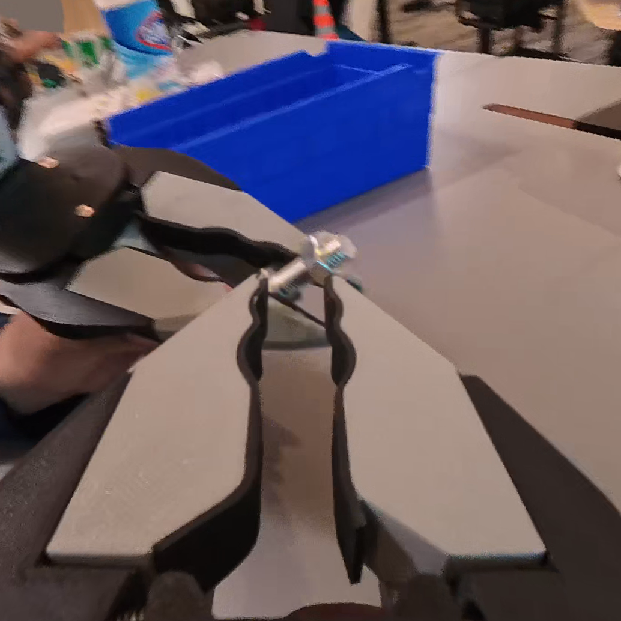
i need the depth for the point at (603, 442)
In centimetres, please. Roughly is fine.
roughly 22 cm
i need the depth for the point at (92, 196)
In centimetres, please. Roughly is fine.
roughly 20 cm
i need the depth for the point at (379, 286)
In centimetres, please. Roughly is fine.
roughly 35 cm
